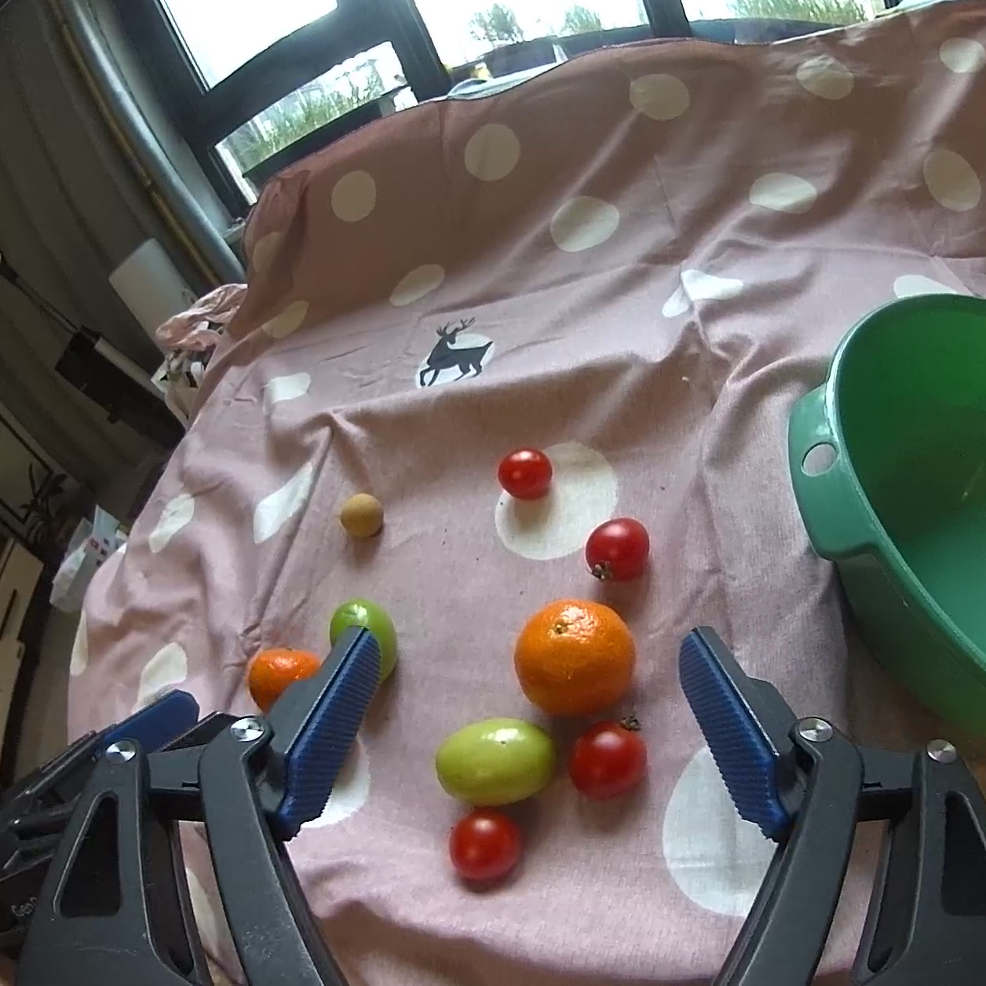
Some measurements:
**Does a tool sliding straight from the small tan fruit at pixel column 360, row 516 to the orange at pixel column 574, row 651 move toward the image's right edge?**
yes

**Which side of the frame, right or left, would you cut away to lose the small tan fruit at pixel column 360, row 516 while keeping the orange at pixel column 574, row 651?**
left

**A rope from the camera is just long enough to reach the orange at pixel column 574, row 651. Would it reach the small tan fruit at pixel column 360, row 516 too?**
no

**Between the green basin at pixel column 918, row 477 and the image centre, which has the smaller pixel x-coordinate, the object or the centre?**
the centre

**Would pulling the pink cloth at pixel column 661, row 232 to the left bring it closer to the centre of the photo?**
yes

